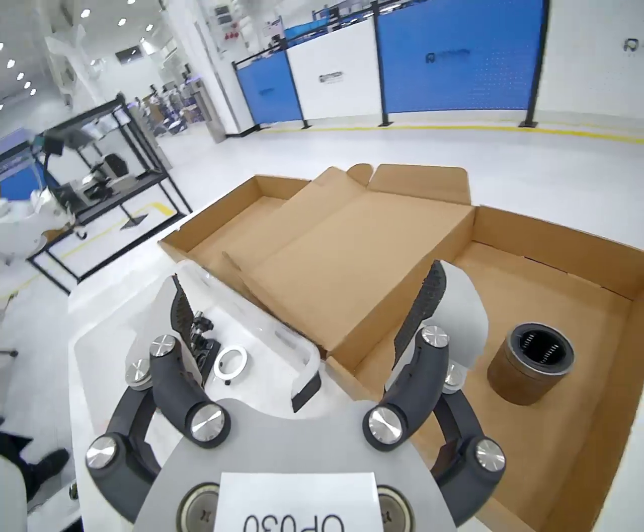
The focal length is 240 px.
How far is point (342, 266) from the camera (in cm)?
34.7
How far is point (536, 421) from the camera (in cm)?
20.7
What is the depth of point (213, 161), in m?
3.671
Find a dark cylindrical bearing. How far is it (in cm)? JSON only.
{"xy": [533, 376], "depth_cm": 18.4}
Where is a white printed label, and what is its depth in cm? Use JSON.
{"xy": [253, 501], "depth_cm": 4.7}
